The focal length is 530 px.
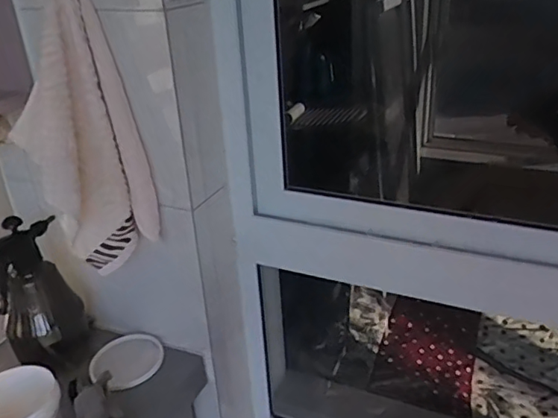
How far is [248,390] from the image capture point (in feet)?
3.702

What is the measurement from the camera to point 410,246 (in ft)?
2.834

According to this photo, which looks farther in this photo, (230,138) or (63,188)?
(230,138)

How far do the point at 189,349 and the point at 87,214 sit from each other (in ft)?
1.051

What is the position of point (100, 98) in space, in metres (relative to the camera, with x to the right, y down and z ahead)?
(-0.264, -0.163, 0.780)

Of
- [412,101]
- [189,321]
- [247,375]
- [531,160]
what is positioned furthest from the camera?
[531,160]

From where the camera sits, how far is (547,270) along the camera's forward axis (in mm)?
772

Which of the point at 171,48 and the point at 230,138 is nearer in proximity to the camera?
the point at 171,48

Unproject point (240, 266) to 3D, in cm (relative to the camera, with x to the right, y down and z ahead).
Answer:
(-7.2, 10.8, 100.0)

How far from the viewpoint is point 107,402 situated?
32.39 inches

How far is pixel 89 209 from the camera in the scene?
2.735 feet

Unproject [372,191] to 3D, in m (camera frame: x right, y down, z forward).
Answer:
(0.360, -0.069, 2.010)

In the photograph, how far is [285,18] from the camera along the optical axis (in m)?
2.338

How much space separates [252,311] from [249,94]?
17.11 inches

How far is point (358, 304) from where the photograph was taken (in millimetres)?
1708

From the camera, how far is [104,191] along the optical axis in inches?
32.53

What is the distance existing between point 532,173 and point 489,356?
1.342 metres

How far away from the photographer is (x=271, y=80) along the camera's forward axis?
0.843m

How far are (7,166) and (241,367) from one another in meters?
0.605

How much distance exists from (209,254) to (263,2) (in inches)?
16.39

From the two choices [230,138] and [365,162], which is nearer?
[230,138]

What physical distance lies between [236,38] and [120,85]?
0.633 feet

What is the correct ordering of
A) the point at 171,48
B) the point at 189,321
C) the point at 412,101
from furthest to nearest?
the point at 412,101
the point at 189,321
the point at 171,48
